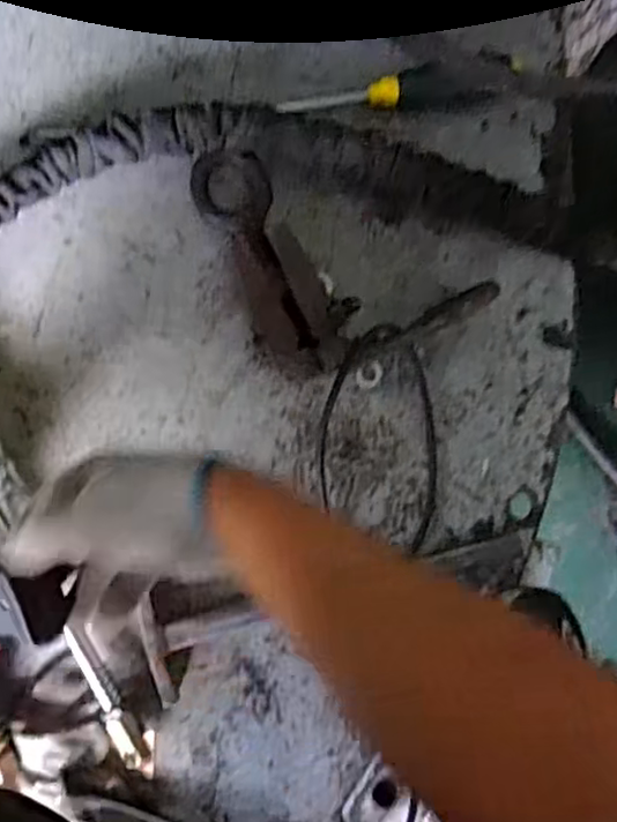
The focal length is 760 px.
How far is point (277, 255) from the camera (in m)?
0.588
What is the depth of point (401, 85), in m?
0.622
